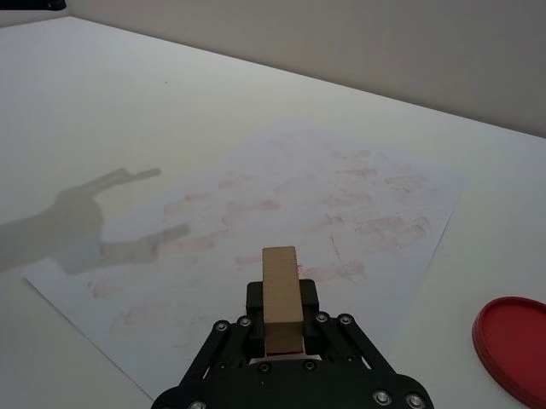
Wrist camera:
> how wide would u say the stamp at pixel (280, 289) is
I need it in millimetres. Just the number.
18
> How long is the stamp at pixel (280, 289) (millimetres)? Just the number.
53
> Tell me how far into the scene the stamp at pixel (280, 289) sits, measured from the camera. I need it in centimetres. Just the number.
16.1
